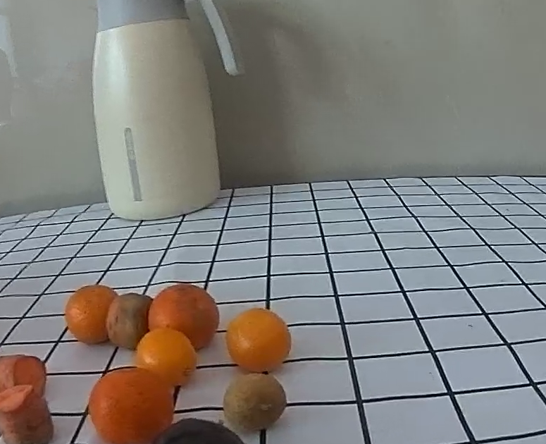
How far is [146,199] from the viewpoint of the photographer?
554mm

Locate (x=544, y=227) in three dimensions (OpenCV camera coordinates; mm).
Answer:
(264, -4, 468)

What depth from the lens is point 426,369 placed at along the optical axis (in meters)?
0.27

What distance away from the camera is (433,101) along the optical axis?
656 millimetres

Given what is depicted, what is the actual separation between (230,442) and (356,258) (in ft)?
0.84

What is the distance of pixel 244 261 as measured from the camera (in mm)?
437

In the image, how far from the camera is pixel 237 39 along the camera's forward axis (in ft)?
2.11

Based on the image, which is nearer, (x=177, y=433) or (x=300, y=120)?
(x=177, y=433)

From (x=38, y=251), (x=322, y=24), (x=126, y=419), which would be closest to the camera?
(x=126, y=419)

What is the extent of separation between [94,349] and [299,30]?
0.48 m

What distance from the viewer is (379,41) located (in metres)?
0.64

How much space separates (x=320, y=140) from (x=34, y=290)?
1.316ft

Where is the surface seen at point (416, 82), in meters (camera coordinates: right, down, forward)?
(0.182, -0.186, 0.650)

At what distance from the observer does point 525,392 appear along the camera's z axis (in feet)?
0.78

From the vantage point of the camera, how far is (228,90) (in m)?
0.66

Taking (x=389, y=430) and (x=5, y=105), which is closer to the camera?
(x=389, y=430)

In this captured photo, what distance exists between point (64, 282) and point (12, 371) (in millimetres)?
180

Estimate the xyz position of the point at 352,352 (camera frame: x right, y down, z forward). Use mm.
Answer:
(45, 73, 290)

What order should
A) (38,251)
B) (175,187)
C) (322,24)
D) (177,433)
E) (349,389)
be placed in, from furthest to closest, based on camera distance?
(322,24) > (175,187) > (38,251) > (349,389) > (177,433)

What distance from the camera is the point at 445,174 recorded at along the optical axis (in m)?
0.68

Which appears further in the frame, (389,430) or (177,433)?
(389,430)

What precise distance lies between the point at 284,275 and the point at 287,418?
0.561 feet

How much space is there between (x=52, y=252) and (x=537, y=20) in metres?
0.67
